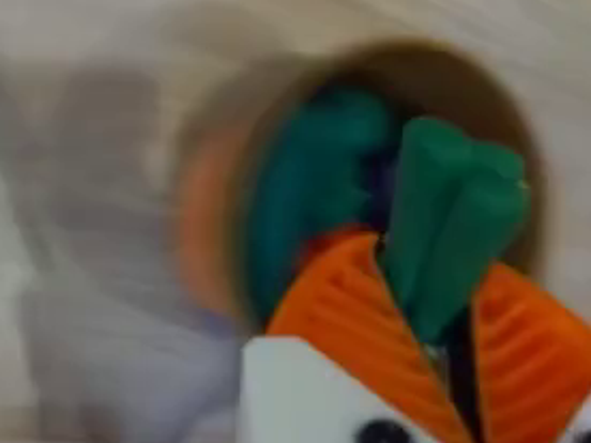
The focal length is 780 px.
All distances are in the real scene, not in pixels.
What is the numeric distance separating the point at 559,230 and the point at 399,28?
0.477ft

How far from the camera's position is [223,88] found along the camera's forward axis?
36.2cm

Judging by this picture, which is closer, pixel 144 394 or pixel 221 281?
pixel 221 281

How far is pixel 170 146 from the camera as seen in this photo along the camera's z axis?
0.35 metres

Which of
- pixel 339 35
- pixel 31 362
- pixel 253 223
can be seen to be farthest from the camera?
pixel 339 35

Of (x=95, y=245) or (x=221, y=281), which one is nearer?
(x=221, y=281)

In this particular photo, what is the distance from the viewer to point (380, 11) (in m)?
0.40

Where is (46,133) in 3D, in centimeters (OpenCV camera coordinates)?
(-10.7, -3.7, 32.7)

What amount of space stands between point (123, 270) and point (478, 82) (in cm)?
16.6

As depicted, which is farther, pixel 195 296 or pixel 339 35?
pixel 339 35

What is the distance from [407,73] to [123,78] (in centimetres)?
12.3

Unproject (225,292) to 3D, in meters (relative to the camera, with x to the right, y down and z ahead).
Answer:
(-0.027, 0.027, 0.296)

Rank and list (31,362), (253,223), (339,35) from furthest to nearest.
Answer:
1. (339,35)
2. (31,362)
3. (253,223)

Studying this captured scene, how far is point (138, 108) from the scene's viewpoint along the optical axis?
34.5 cm

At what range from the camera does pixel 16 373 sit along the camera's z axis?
318mm

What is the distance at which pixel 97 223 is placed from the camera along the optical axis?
1.102 feet

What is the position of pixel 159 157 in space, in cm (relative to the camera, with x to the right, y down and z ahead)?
(-6.1, -2.9, 34.8)

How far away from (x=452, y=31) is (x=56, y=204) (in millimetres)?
222

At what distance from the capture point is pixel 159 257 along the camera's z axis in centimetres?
34.7

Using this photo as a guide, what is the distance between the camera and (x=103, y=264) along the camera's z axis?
0.34m

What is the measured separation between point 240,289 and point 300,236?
0.03m

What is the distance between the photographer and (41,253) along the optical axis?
32.5cm
